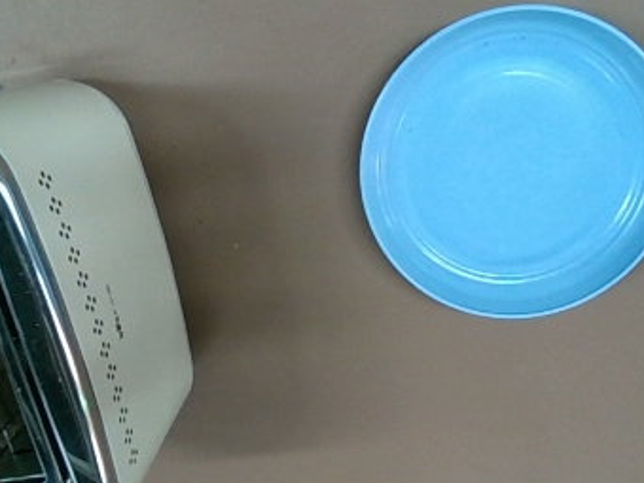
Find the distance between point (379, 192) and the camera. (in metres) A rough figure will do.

about 0.48 metres

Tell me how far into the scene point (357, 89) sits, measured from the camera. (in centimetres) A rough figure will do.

about 48 centimetres

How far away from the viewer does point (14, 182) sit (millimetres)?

about 333 millimetres

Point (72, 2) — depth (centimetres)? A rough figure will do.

about 48 centimetres

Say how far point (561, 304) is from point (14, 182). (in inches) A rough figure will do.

about 14 inches

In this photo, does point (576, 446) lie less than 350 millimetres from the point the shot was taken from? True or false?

false

